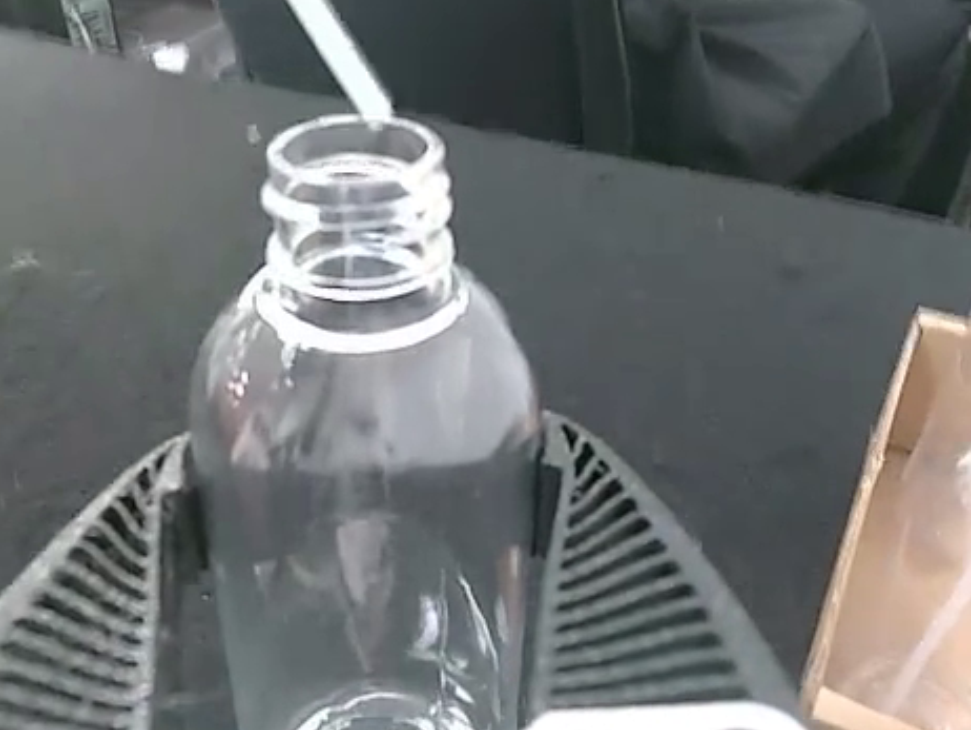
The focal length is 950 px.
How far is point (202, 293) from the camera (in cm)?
42.1
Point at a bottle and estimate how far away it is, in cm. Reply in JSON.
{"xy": [366, 419], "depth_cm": 11.1}
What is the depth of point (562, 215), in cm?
45.8
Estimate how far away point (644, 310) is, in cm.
39.4
